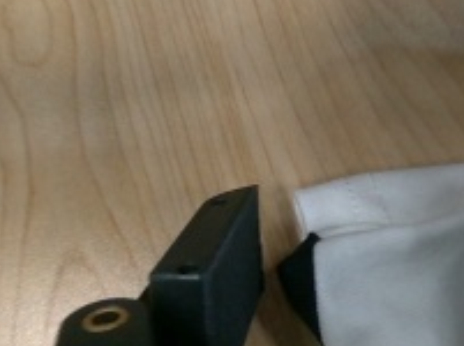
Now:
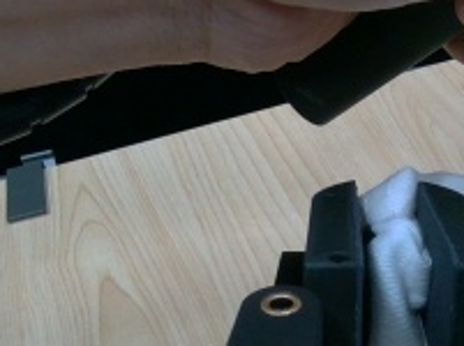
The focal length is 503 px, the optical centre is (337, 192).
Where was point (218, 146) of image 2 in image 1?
out of view
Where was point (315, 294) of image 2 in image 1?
on the gripper
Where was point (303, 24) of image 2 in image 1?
out of view
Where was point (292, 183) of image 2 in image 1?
out of view
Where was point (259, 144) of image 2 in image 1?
out of view
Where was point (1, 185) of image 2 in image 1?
out of view
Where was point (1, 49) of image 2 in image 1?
out of view
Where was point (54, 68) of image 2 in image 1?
out of view
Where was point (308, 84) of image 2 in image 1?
out of view
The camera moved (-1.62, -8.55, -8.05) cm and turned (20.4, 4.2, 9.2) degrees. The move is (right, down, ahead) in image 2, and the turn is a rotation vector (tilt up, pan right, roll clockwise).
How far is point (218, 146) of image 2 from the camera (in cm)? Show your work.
Same point in image 1: out of view, so can't triangulate
Depth by eye ≈ 33.4 cm
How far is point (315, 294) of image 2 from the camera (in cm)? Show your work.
Same point in image 1: it moves with the camera, so can't triangulate
Depth by eye ≈ 9.3 cm
